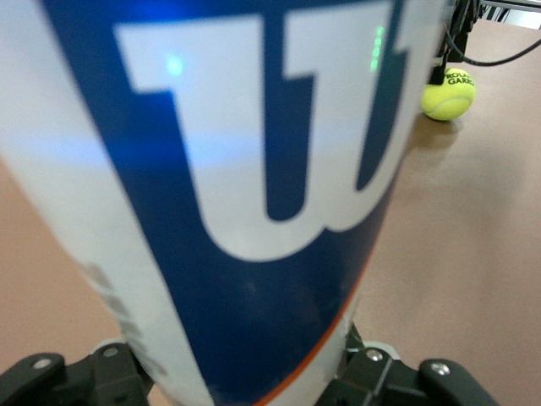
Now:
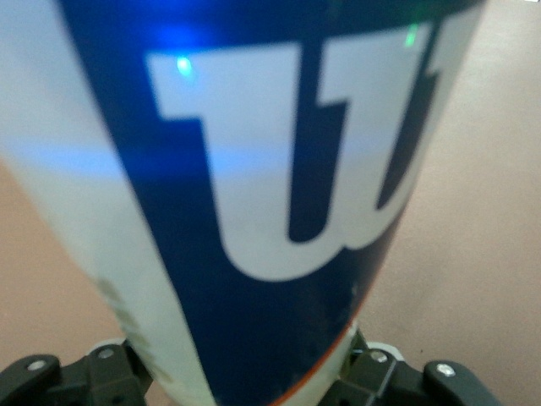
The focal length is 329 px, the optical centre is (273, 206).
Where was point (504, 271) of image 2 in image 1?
[511, 304]
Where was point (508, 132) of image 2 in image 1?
[514, 163]
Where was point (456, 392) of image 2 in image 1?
on the gripper
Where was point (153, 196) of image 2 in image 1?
moved
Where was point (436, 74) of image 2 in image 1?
moved
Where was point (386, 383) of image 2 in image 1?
on the gripper
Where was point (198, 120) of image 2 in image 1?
moved
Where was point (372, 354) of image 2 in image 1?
on the gripper
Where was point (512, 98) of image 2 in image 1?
[518, 129]
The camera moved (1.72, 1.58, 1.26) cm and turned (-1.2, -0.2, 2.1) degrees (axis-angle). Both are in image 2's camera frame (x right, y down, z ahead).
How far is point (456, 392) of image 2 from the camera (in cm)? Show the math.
Same point in image 1: it moves with the camera, so can't triangulate
Depth by eye ≈ 9.2 cm
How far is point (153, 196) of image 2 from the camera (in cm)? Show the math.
Same point in image 1: it moved, so can't triangulate
Depth by eye ≈ 6.6 cm
